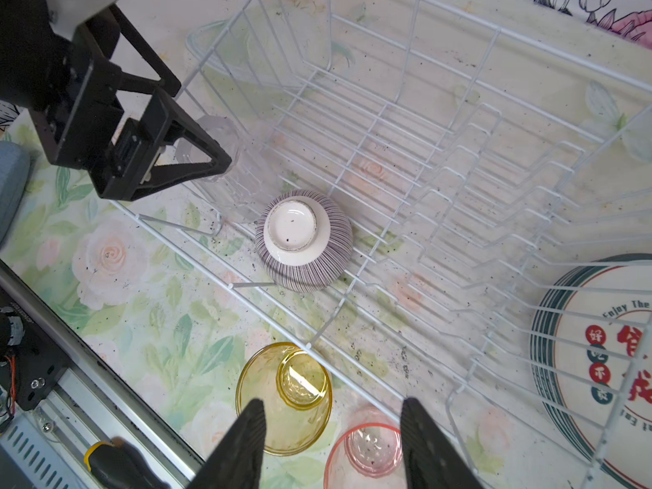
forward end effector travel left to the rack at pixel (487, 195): 27.5cm
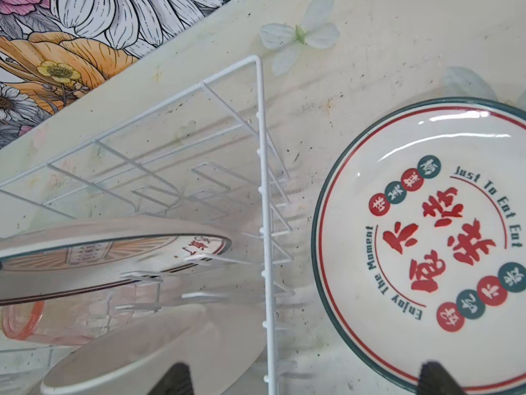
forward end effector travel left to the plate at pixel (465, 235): 14.8cm
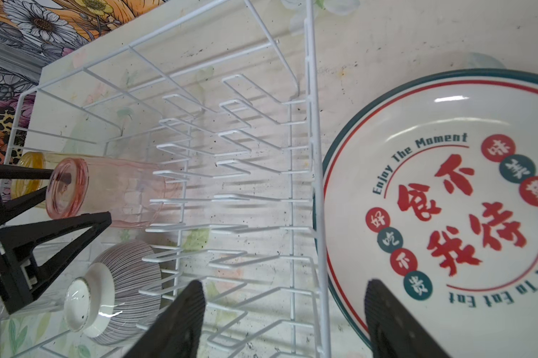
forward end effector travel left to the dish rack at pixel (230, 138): 22.7cm
